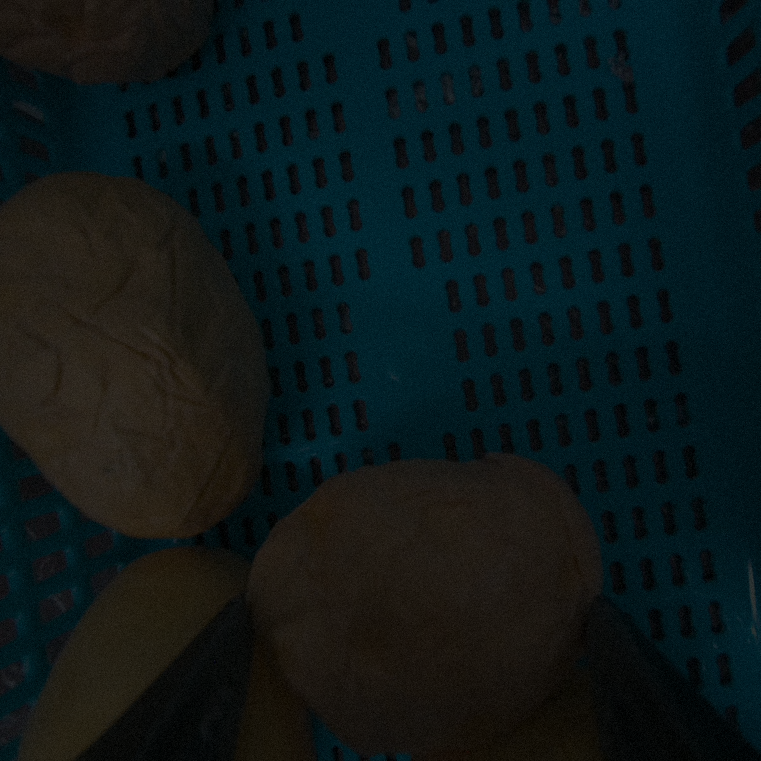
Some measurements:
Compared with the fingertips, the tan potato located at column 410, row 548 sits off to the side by 2 mm to the left.
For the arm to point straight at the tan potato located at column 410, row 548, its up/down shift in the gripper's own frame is 17 mm up.
